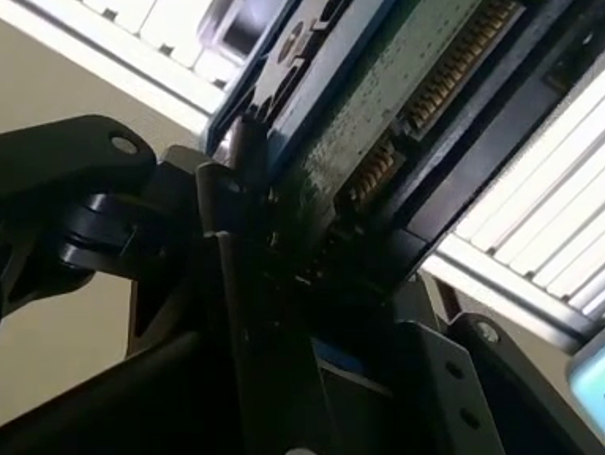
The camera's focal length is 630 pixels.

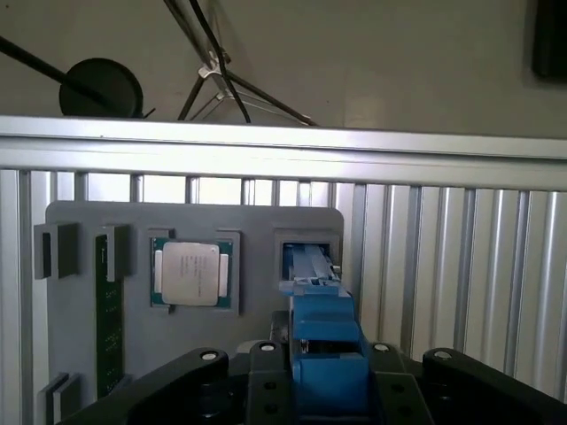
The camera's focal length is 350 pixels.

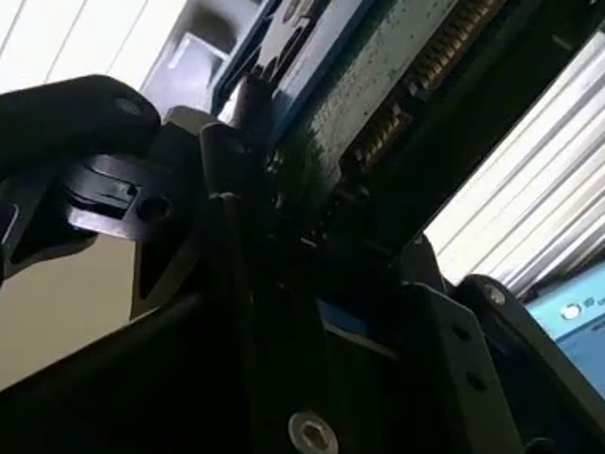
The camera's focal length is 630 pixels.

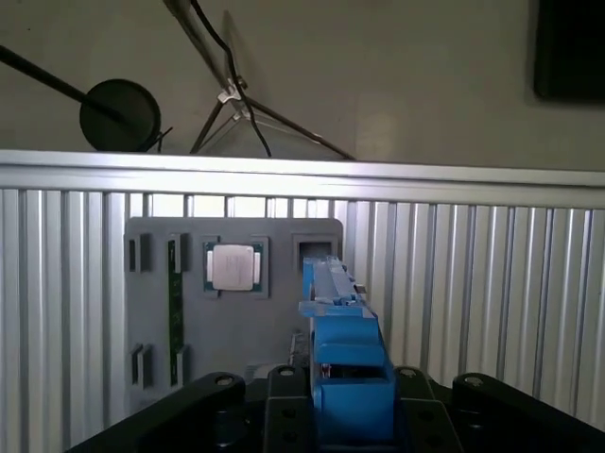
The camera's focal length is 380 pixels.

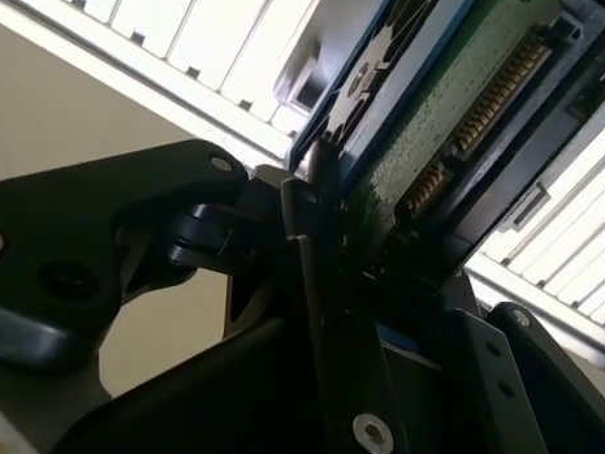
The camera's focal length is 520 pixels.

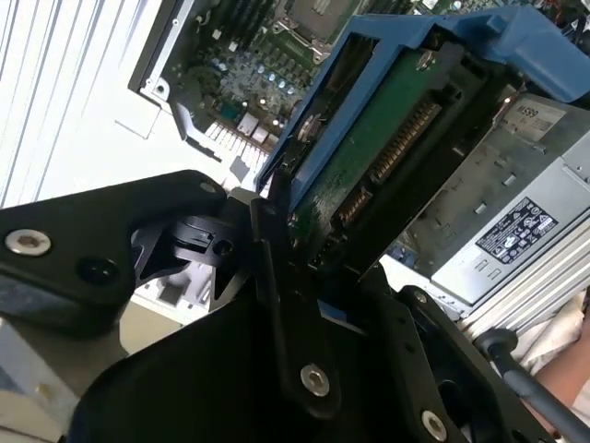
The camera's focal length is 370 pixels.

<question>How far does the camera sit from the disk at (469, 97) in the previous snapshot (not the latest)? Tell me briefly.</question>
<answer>102 mm.</answer>
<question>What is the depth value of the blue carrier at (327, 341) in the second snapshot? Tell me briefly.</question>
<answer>Approximately 112 mm.</answer>
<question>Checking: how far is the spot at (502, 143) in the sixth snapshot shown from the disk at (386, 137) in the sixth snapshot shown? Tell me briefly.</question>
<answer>Best guess: 366 mm.</answer>
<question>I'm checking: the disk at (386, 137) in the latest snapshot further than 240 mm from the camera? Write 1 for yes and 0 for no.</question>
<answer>0</answer>
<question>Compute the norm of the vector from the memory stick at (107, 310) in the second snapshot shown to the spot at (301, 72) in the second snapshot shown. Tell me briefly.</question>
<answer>The distance is about 963 mm.</answer>
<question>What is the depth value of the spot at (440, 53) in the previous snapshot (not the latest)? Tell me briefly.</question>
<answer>Somewhere near 120 mm.</answer>
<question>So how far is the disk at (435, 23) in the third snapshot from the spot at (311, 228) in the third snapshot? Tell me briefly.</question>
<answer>Approximately 40 mm.</answer>
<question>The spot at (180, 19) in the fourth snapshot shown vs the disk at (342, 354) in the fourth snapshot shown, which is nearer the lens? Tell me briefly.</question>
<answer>That's the disk at (342, 354) in the fourth snapshot shown.</answer>
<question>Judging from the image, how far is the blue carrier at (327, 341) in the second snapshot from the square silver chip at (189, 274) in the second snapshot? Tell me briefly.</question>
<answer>About 146 mm.</answer>
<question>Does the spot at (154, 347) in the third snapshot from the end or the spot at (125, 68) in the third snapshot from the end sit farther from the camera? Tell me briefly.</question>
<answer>Looks like the spot at (125, 68) in the third snapshot from the end.</answer>
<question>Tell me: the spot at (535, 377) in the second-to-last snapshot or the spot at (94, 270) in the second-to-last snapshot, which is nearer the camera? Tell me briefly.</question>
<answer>The spot at (94, 270) in the second-to-last snapshot is closer to the camera.</answer>
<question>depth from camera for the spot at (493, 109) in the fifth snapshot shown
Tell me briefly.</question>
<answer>I'd say 98 mm.</answer>
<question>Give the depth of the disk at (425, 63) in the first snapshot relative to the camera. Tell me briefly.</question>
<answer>Roughly 104 mm.</answer>
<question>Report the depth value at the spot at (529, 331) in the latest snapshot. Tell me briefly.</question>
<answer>787 mm.</answer>
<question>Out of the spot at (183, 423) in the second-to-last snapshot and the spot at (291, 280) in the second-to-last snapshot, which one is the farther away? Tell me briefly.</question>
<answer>That would be the spot at (291, 280) in the second-to-last snapshot.</answer>
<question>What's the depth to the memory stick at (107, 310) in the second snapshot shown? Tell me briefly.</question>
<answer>Maybe 234 mm.</answer>
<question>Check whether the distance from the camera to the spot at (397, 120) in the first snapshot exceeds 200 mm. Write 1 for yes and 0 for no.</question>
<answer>0</answer>
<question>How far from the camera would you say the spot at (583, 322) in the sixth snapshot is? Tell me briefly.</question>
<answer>I'd estimate 842 mm.</answer>
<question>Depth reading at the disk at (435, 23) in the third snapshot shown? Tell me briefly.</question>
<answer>It's about 99 mm away.</answer>
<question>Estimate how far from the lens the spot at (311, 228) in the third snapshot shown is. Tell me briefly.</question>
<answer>Estimated at 112 mm.</answer>
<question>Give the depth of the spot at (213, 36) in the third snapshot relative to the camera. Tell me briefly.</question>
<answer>473 mm.</answer>
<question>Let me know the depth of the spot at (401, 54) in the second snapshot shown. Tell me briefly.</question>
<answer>I'd estimate 1054 mm.</answer>
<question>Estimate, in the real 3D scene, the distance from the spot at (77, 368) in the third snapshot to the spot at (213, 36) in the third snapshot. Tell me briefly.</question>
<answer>It comes to 436 mm.</answer>
